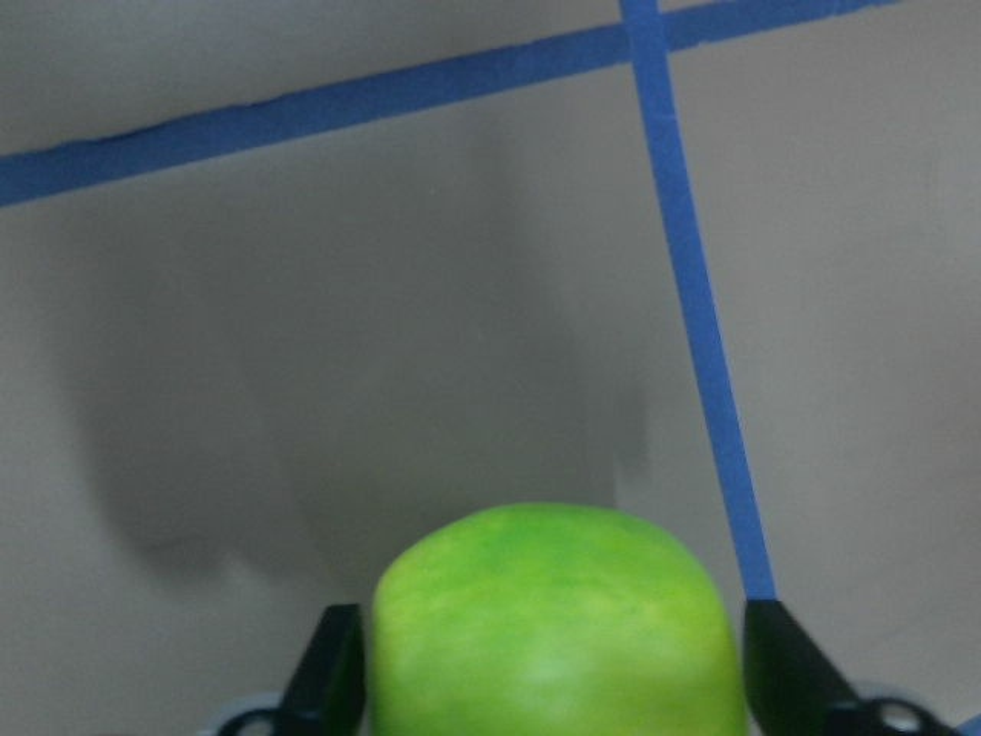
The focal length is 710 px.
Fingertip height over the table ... 36mm
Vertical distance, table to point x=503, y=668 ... 70mm
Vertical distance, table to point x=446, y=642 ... 61mm
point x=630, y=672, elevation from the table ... 74mm
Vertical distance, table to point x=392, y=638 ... 53mm
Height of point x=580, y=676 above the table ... 74mm
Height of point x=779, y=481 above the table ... 0mm
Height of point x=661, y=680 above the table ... 74mm
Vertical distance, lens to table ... 180mm
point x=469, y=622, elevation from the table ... 61mm
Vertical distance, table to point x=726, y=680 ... 69mm
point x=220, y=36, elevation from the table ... 0mm
